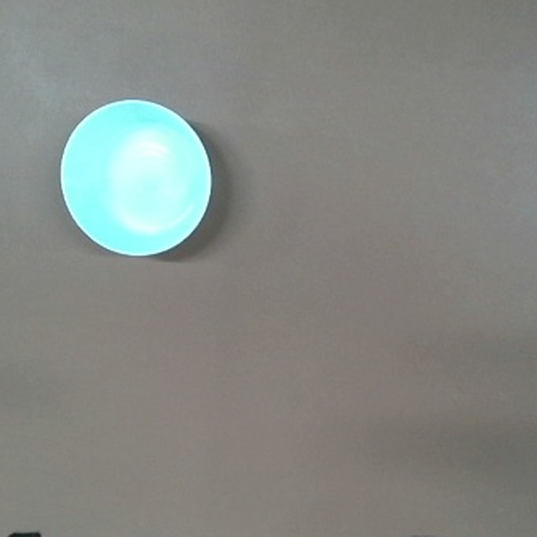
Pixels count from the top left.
I need the width of the blue bowl. Measure in inches. Tell me briefly.
Probably around 4.8 inches.

distance camera the blue bowl
Measure in inches. Tell me briefly.
It's about 20.7 inches away.

